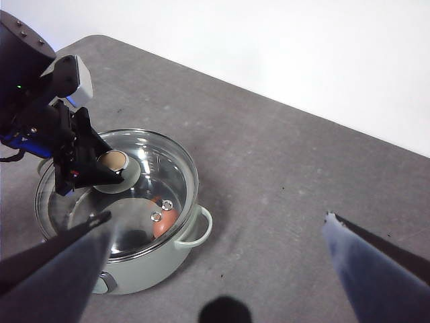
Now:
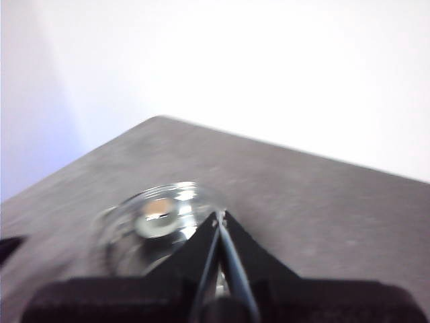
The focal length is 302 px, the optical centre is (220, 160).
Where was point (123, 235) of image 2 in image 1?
hidden
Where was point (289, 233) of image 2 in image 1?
[245, 182]
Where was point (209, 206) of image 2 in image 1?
[169, 156]
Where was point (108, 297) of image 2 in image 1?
on the gripper
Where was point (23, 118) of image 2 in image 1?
out of view
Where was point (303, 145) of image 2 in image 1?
[261, 88]
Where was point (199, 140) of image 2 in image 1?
[148, 71]
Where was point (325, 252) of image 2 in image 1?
[278, 201]
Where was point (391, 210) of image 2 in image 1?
[338, 162]
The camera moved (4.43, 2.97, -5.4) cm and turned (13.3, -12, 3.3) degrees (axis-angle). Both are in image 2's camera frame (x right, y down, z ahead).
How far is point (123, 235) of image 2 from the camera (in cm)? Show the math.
Match in image 1: hidden, so can't triangulate
Depth: about 56.9 cm
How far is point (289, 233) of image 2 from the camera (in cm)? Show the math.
Match in image 1: (245, 182)
Lens distortion: small
Corrected for the turn = (245, 182) rotated by (-13.3, 12, -3.3) degrees = (317, 254)
Shift in x = 317 - 289 = 28 px
Pixels from centre = 317 - 220 = 97 px
Depth = (focal length * move right - pixels from centre * move ahead) / shift = (302 * 4.43 - 97 * (-5.4)) / 28 = (1337.86 - (-523.8)) / 28 = 1861.66 / 28 = 66.5 cm
